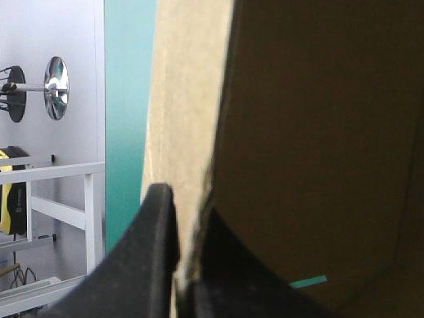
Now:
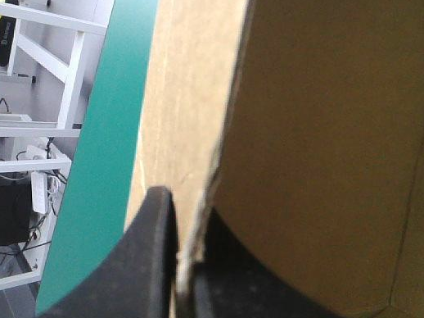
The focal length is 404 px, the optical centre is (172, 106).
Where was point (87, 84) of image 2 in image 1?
[107, 224]
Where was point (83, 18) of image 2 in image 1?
[88, 161]
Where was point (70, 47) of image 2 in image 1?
[82, 193]
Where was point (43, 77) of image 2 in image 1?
[63, 231]
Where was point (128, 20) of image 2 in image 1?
[120, 141]
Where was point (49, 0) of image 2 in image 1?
[53, 156]
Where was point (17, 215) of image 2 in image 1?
out of view
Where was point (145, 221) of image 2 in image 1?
on the gripper
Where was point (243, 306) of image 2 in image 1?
on the gripper
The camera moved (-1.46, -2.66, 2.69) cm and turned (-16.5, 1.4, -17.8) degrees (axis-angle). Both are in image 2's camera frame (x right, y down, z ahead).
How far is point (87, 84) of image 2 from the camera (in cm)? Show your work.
Match in image 1: (107, 224)
Lens distortion: small
Corrected for the turn = (107, 224) rotated by (16.5, -1.4, 17.8) degrees = (85, 81)
Parallax in y = 81 - 84 = -3 px, too small to triangulate
Estimated depth: about 253.3 cm
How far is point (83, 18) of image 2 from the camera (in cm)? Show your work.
Match in image 1: (88, 161)
Lens distortion: small
Corrected for the turn = (88, 161) rotated by (16.5, -1.4, 17.8) degrees = (82, 15)
Parallax in y = 15 - 18 = -3 px, too small to triangulate
Estimated depth: about 261.2 cm
